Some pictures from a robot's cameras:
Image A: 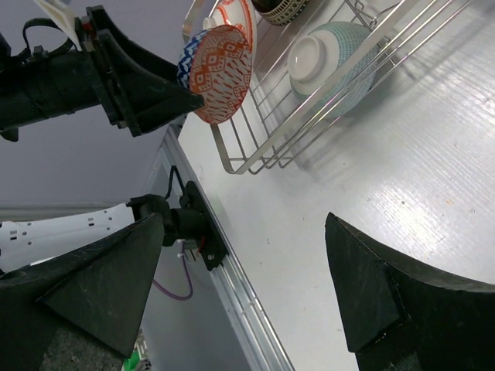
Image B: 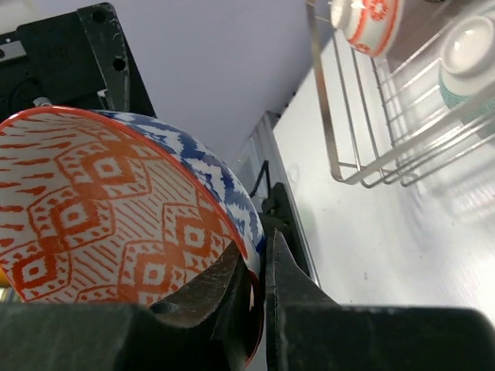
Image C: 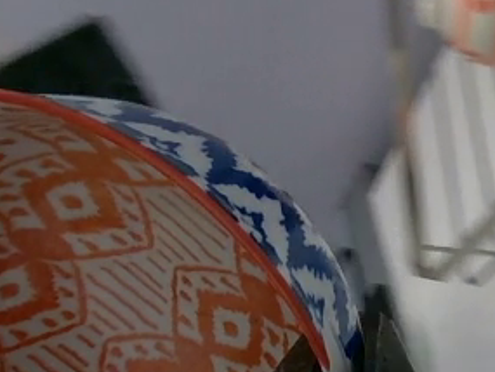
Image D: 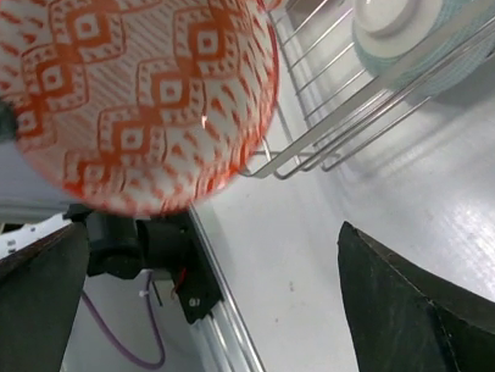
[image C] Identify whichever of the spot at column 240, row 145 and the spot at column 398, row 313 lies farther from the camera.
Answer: The spot at column 240, row 145, by depth.
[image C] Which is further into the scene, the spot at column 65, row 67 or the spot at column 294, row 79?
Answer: Farther: the spot at column 294, row 79
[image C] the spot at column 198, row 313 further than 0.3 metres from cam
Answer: No
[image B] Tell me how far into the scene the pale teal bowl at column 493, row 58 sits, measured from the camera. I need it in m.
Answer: Roughly 0.278 metres from the viewpoint.
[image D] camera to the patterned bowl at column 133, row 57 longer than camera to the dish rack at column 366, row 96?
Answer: No
